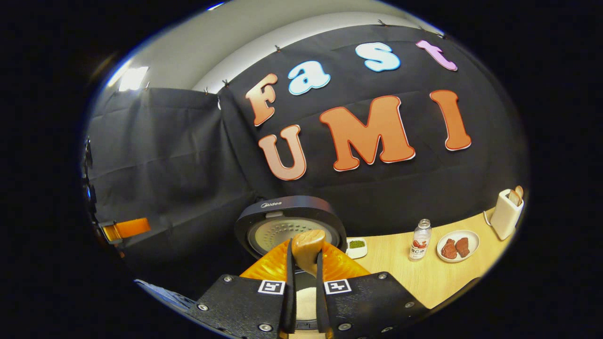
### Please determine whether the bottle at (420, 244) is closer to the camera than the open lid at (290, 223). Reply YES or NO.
NO

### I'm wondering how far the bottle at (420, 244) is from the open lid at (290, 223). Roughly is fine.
41 cm

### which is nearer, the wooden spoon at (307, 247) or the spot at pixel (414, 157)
the wooden spoon at (307, 247)

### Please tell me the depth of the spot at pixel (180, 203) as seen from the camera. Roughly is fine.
57 cm

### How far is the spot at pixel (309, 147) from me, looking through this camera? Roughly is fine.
72 cm

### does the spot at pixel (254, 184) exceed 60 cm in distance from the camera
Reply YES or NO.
YES

